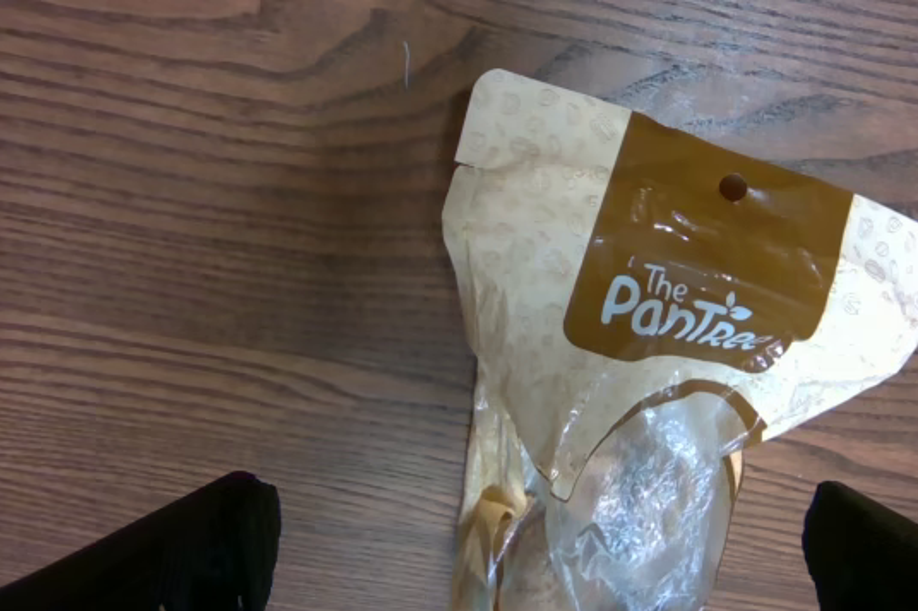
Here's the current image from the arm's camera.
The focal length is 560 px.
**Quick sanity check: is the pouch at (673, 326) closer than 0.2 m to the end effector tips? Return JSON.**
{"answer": true}

